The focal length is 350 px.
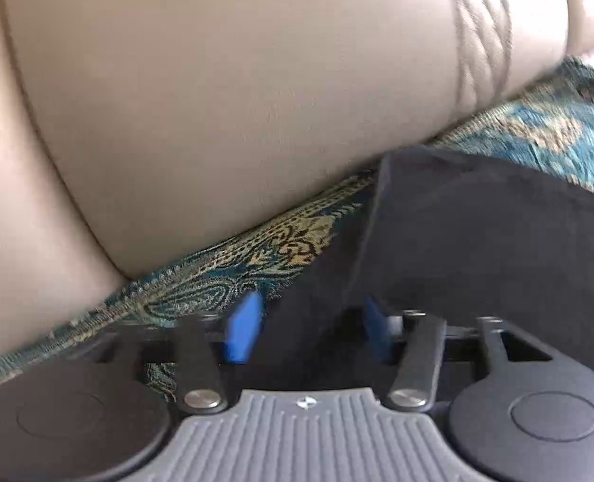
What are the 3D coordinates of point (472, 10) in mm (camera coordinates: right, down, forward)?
(146, -189, 220)

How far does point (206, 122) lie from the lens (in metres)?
0.19

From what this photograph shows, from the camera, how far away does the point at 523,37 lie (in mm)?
271

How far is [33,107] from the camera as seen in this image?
0.15 meters

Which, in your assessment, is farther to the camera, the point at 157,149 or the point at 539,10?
the point at 539,10

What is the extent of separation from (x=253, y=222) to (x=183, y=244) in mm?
49

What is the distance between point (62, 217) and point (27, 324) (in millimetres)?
81

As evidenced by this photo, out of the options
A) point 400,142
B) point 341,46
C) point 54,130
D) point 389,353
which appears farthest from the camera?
point 400,142

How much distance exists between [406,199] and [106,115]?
0.17 m

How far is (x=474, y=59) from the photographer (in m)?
0.25

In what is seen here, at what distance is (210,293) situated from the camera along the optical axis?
0.18m

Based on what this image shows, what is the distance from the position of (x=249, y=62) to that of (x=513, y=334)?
182 mm

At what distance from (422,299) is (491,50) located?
0.26 metres

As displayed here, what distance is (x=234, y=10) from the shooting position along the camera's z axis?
16.2 centimetres

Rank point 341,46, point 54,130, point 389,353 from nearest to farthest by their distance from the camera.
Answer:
point 389,353
point 54,130
point 341,46

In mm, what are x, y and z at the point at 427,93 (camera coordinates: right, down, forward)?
(101, -112, 243)

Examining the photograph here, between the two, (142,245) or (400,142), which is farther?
(400,142)

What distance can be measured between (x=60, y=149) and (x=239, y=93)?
11.1cm

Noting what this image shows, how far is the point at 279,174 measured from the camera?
0.23 metres

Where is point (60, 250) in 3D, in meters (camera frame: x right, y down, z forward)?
(-0.150, 0.010, 0.188)

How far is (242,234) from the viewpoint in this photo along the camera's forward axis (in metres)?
0.23

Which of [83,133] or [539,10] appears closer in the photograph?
[83,133]

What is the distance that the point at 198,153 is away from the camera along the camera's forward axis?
0.20 meters
